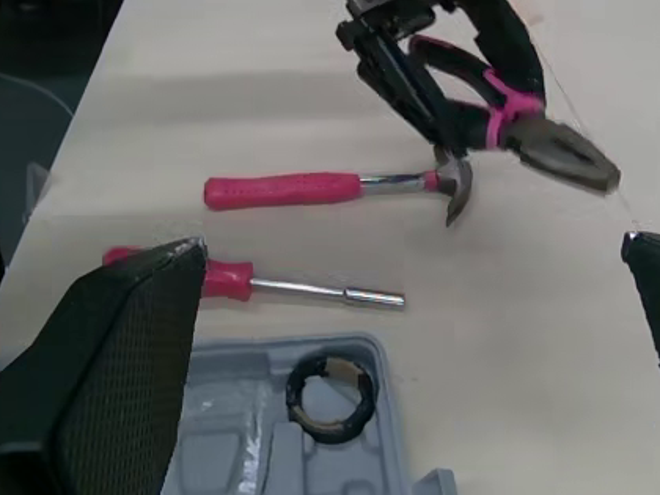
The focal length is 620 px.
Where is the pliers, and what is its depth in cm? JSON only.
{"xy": [513, 123], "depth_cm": 26.7}
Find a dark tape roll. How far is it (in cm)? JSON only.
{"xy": [327, 366], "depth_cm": 30.5}
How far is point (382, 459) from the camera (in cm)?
27.8
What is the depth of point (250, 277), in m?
0.352
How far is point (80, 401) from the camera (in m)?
0.060
